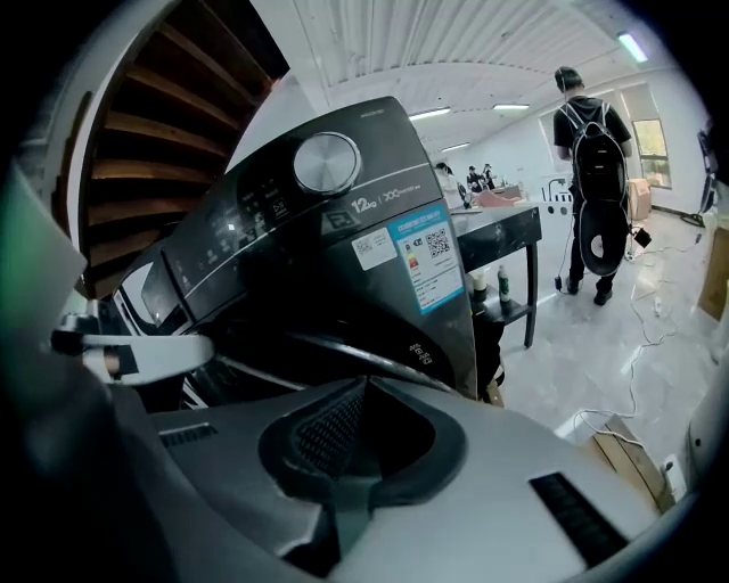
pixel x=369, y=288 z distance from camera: 7.3 inches
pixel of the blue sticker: x=427, y=265
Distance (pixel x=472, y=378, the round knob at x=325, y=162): 15.2 inches
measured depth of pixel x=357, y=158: 5.2 inches
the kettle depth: kettle not visible
